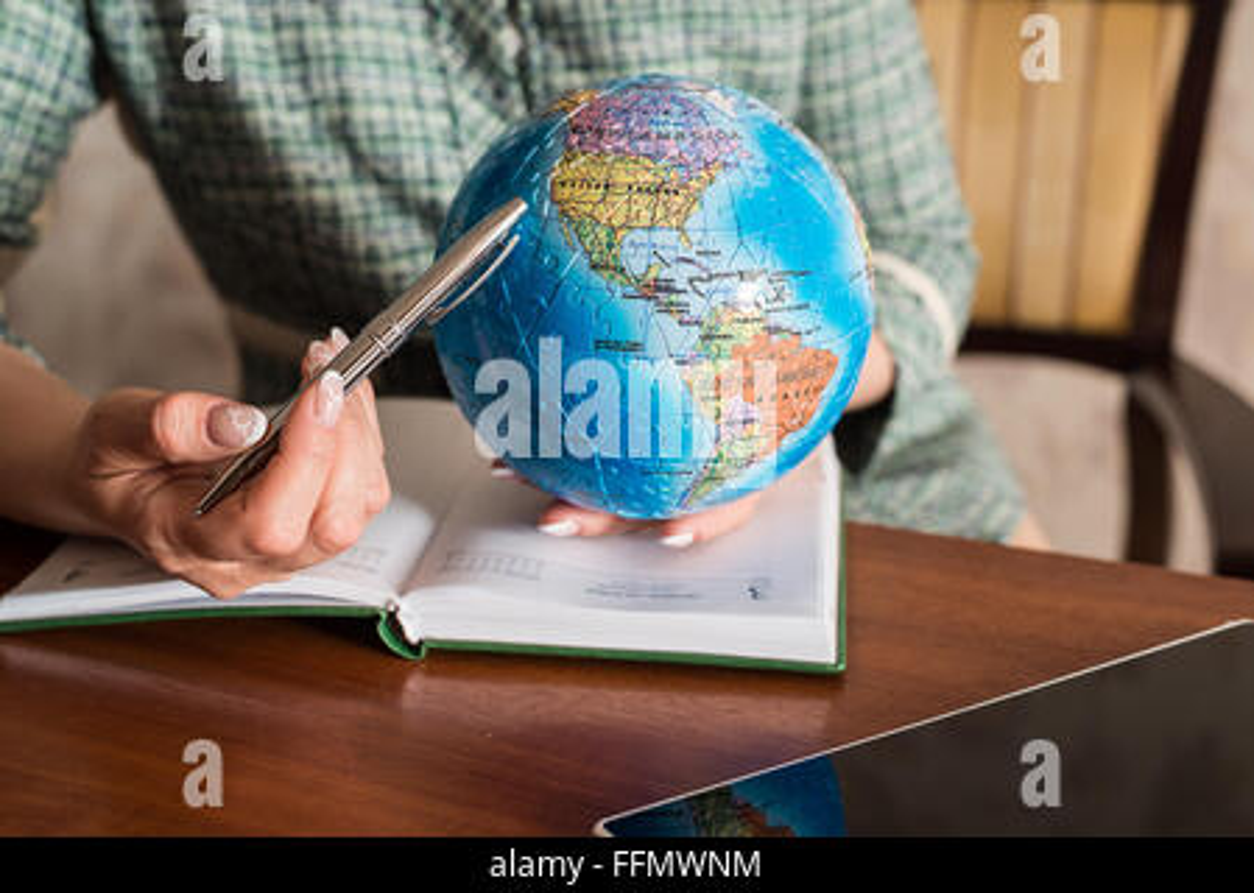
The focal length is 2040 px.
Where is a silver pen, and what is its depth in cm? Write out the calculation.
Position in the image: (389, 330)
Opposite edges: (196, 509), (526, 205)
Apparent size = √((526 - 196)² + (509 - 205)²) = 449 px
Actual size ≈ 14.0 cm
Depth = focal length × actual size / apparent size = 2040 × 14.0 / 449 = 63.6 cm
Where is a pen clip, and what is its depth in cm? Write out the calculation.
Position in the image: (476, 283)
Opposite edges: (428, 325), (518, 238)
Apparent size = √((518 - 428)² + (325 - 238)²) = 125 px
Actual size ≈ 4.0 cm
Depth = focal length × actual size / apparent size = 2040 × 4.0 / 125 = 65.3 cm
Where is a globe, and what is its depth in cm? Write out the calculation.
Position in the image: (660, 299)
Opposite edges: (599, 506), (721, 87)
Apparent size = √((721 - 599)² + (506 - 87)²) = 436 px
Actual size ≈ 13.7 cm
Depth = focal length × actual size / apparent size = 2040 × 13.7 / 436 = 64.1 cm
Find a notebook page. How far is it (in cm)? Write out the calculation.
Position in the image: (638, 559)
Opposite edges: (420, 565), (822, 553)
Apparent size = √((822 - 420)² + (565 - 553)²) = 402 px
Actual size ≈ 13.7 cm
Depth = focal length × actual size / apparent size = 2040 × 13.7 / 402 = 69.5 cm
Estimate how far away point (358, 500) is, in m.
0.64
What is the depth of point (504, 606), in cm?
66.7
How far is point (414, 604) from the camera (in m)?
0.67
